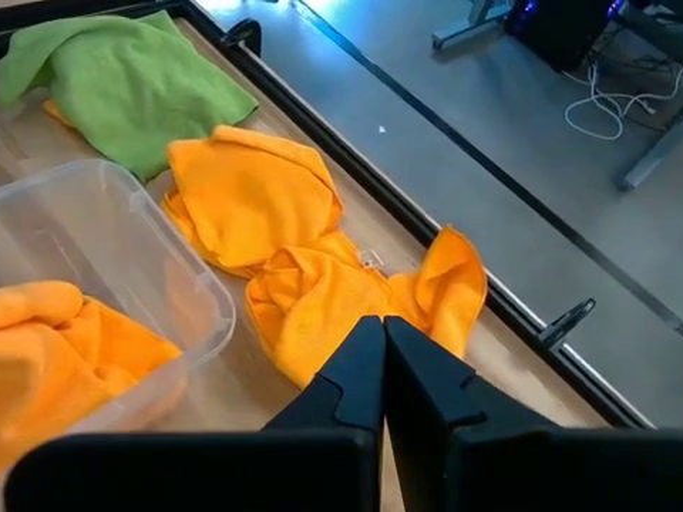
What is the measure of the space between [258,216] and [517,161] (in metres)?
1.912

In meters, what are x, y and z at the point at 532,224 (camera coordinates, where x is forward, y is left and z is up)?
(1.934, -0.803, 0.134)

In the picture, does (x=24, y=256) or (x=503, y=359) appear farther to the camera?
(x=503, y=359)

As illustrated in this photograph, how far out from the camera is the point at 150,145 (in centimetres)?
55.7

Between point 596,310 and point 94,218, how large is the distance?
1.816 meters

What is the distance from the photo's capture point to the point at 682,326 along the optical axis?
1.799 meters

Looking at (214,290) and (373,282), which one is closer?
(214,290)

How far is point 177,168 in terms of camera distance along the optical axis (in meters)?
0.509

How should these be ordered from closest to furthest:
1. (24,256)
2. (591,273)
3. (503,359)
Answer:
1. (24,256)
2. (503,359)
3. (591,273)

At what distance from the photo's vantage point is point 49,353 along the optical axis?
0.336 metres

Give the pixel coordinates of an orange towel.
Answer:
(9, 349)

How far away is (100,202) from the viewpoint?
37.4cm

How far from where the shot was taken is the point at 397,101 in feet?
7.207

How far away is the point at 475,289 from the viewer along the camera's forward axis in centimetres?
51.1

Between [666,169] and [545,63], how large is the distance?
0.913 metres

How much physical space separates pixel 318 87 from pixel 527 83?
122.3 cm

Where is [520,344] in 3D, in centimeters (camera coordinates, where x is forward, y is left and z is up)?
(52.8, -20.5, -10.2)

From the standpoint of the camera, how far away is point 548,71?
2657 millimetres
